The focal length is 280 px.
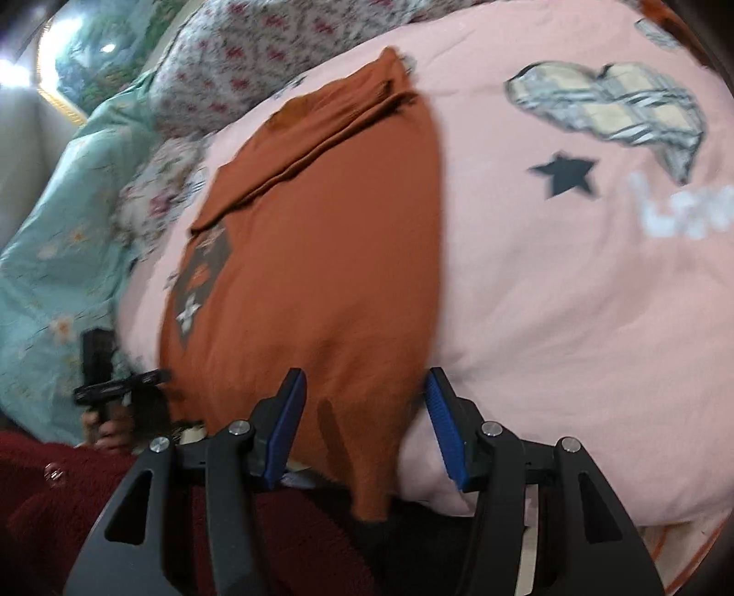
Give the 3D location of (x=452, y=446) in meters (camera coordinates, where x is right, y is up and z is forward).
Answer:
(0.027, -0.044, 0.077)

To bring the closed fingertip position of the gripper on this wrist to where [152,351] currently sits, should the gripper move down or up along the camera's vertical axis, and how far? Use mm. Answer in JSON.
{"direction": "down", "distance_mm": 45}

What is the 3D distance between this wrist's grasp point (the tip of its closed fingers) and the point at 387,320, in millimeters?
34

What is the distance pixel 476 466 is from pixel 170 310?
0.441 metres

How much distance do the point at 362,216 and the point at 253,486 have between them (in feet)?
0.609

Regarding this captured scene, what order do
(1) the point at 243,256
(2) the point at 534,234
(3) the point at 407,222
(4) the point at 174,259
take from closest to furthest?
(2) the point at 534,234, (3) the point at 407,222, (1) the point at 243,256, (4) the point at 174,259

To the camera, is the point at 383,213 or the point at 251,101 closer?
the point at 383,213

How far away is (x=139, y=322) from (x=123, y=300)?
0.916 ft

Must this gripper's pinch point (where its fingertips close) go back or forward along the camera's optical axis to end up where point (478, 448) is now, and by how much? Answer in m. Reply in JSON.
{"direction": "back", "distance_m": 0.059}

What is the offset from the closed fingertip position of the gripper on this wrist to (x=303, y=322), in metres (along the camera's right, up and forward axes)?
(-0.042, 0.024, 0.057)

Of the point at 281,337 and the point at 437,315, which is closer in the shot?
the point at 437,315

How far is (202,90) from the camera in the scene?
519 millimetres

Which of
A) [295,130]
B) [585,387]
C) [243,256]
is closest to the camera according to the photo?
[585,387]

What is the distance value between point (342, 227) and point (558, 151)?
16.5 cm

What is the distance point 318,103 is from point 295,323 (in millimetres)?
374

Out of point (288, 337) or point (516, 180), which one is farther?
point (288, 337)

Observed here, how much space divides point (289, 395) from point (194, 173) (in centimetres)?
85.0

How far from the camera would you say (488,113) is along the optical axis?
6.90 inches

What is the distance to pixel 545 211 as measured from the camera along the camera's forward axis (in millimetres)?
121

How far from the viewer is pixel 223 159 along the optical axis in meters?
0.564

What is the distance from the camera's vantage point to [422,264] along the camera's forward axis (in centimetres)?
15.3

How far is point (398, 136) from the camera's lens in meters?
0.224

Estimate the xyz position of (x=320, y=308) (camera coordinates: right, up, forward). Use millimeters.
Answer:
(-28, -2, 182)

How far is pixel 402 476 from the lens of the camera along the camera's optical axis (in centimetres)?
11.8

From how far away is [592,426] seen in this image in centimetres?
7.5

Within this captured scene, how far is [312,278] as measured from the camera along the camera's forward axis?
20.5 centimetres

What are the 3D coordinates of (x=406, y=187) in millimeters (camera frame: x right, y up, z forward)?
(30, 83, 189)
